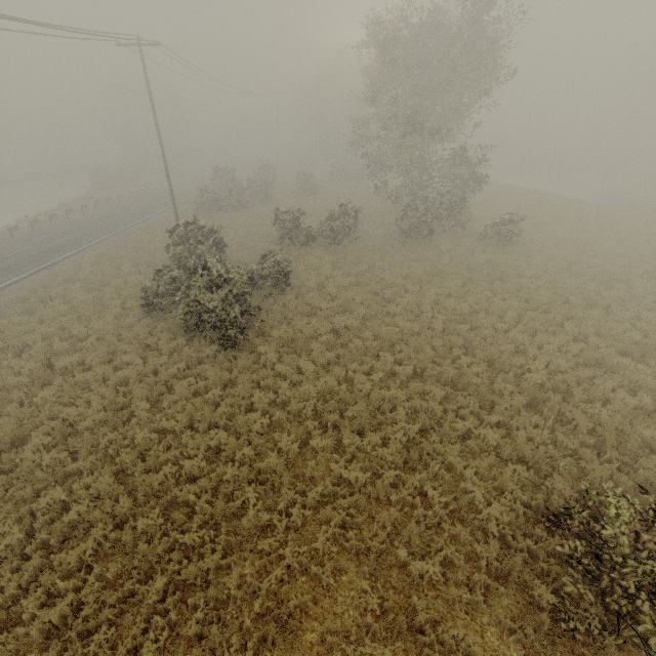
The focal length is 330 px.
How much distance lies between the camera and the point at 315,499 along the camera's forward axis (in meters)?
7.59

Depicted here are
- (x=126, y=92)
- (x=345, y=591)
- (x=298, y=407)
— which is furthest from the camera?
(x=126, y=92)

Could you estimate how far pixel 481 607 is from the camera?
19.7 ft

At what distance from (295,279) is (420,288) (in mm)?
6793

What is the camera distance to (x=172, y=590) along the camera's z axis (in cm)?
627

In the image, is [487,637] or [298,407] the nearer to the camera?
[487,637]

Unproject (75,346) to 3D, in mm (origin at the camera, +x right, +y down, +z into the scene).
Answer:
(-10068, 756, 13070)

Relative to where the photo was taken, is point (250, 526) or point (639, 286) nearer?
point (250, 526)

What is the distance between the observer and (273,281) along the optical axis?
18.0 meters

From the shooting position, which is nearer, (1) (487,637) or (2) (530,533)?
(1) (487,637)

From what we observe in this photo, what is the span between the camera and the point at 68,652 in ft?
17.8

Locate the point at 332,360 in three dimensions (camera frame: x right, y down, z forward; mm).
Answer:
(171, 1197, 12164)

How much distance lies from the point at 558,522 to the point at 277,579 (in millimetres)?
5704

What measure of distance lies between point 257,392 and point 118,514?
174 inches

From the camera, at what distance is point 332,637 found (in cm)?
551

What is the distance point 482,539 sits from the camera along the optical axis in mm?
6684

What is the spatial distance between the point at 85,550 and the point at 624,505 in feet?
33.6

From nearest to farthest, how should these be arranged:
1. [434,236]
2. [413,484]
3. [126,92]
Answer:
[413,484], [434,236], [126,92]

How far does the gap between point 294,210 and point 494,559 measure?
20.3m

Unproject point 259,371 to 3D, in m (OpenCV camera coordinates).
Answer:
(-2.47, 1.58, 11.88)

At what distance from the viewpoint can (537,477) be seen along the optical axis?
827 cm
